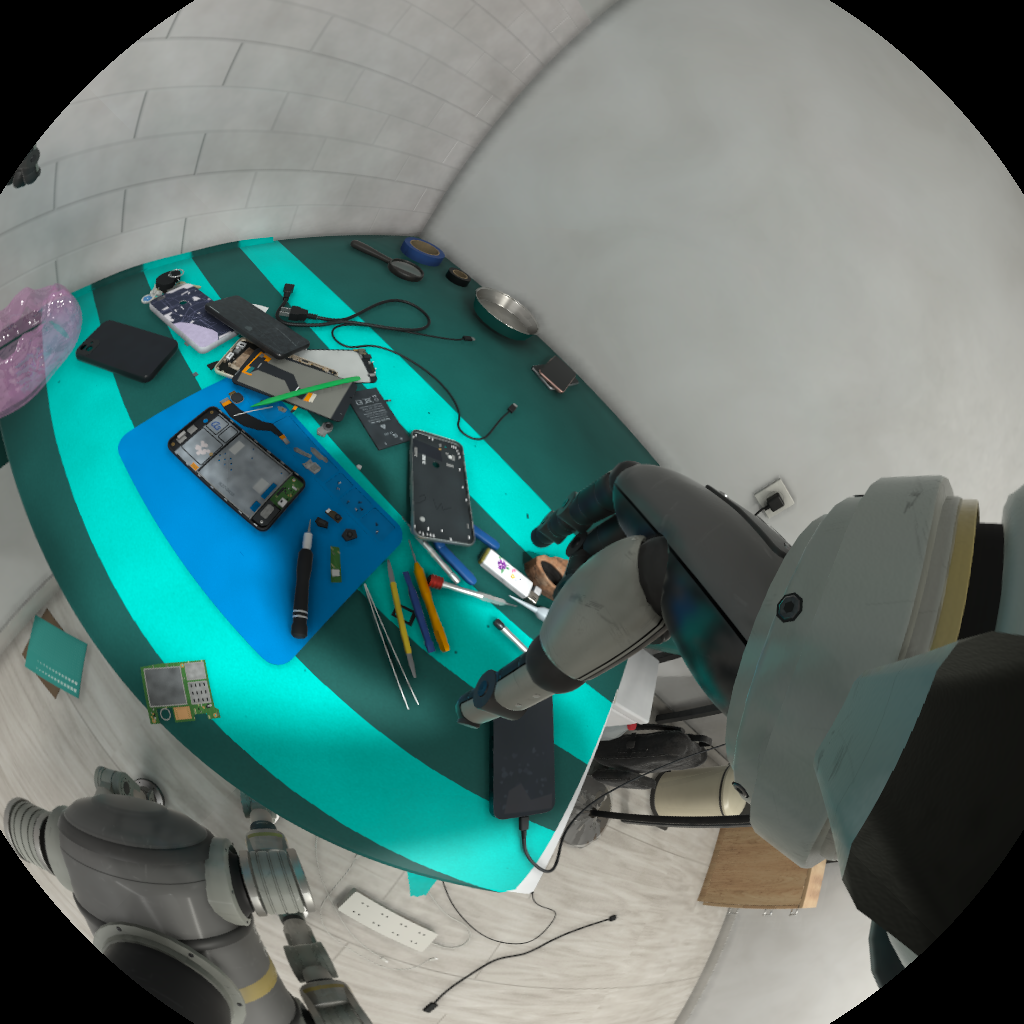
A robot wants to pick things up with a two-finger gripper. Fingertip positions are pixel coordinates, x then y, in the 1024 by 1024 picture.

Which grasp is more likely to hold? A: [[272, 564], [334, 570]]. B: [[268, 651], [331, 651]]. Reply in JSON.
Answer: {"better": "A", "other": "misses"}

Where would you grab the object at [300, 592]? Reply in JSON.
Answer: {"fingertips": [[283, 580], [319, 586]]}

